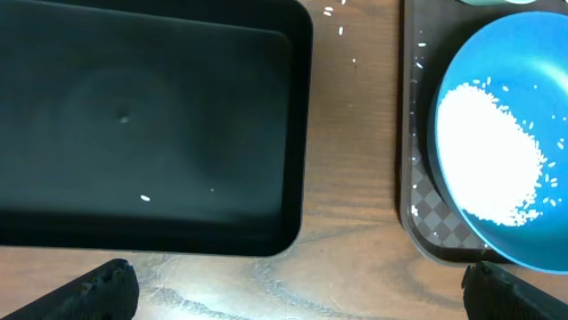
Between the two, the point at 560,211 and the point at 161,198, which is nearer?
the point at 161,198

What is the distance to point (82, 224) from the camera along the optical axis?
26.6 cm

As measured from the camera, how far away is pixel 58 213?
10.42 inches

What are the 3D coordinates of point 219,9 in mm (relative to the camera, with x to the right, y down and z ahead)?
(-49, -114, 279)

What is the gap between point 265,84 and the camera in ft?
0.962

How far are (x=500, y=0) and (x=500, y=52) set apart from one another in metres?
0.044

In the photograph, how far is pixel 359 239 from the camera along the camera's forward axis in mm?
292

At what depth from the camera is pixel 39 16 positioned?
276 mm

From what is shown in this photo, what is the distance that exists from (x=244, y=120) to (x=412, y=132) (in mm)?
138

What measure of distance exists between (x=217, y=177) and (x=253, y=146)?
3.5cm

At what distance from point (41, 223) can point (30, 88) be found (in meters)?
0.097

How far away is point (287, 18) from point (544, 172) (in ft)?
0.843

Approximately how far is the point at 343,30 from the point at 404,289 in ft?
0.718

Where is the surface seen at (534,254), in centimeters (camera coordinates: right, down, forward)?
(19.4, 7.3, 27.7)

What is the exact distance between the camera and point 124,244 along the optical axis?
0.263 m

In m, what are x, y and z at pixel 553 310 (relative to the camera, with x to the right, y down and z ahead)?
(0.050, 0.028, 0.066)

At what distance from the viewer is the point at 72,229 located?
26.4 cm

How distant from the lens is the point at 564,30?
28.6 centimetres

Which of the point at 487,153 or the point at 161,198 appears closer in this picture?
the point at 161,198

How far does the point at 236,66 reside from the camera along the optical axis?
29.2 cm

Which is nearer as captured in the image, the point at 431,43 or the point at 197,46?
the point at 197,46
